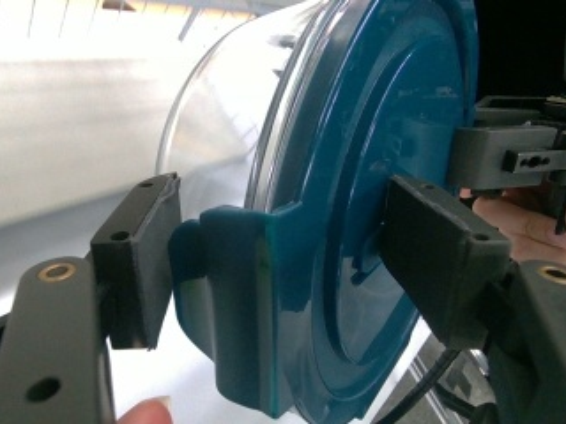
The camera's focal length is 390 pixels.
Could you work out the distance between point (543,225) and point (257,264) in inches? 7.6
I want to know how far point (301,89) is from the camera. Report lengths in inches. 3.3
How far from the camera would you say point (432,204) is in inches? 3.7
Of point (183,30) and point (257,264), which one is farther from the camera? point (183,30)
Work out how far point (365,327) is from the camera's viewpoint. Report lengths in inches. 5.5
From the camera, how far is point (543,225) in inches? 8.3
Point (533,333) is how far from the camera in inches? 2.6
